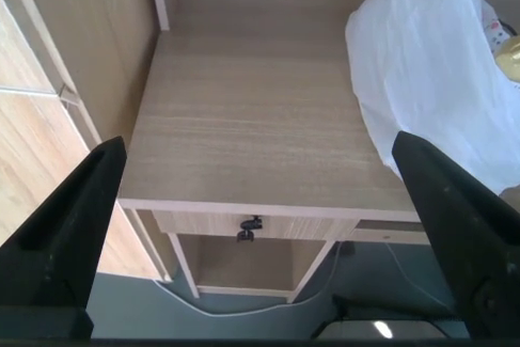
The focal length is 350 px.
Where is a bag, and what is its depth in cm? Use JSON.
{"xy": [435, 92], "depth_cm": 37.2}
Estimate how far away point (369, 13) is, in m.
0.474
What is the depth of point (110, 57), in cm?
45.3
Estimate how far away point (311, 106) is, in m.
0.496
